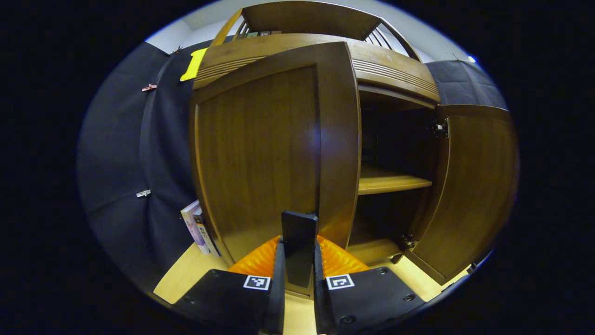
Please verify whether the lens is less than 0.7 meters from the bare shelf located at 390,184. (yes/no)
Yes.
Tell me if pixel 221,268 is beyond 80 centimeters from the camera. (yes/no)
No.
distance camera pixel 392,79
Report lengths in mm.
193 millimeters from the camera.
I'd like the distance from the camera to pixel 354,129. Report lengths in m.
Depth: 0.111 meters.
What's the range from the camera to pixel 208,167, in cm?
Estimated at 22.0 centimeters.
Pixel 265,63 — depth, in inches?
Roughly 5.0 inches from the viewpoint.
